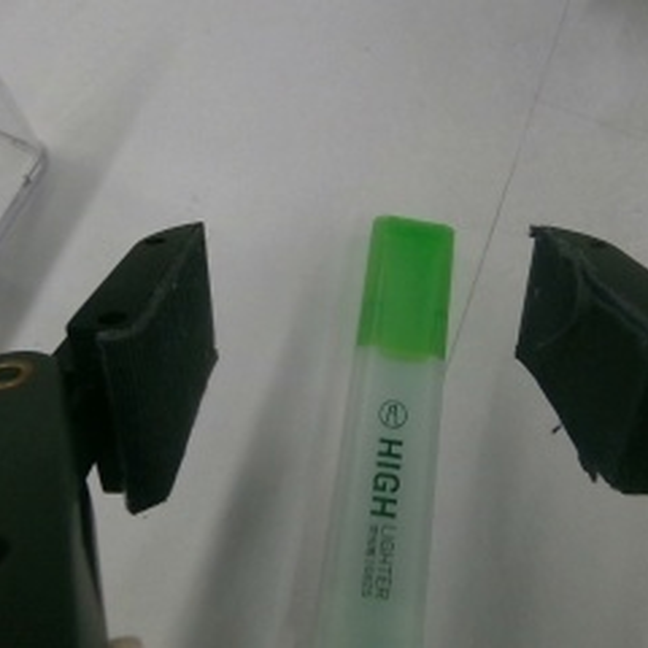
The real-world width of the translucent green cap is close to 2 cm.
